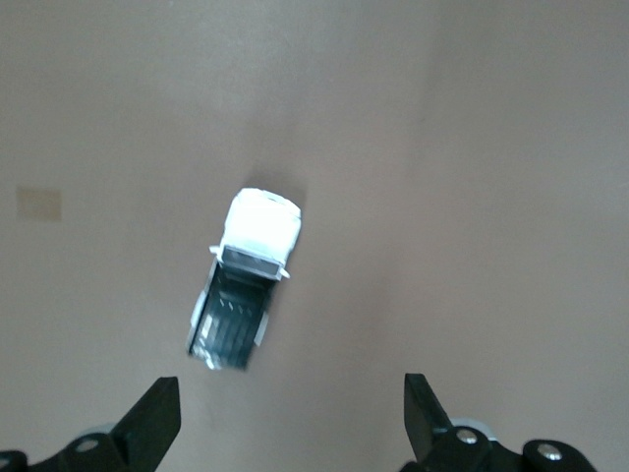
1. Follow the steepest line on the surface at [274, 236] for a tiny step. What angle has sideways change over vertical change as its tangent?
75 degrees
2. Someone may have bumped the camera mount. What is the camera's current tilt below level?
78 degrees
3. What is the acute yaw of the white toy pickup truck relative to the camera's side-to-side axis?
66 degrees
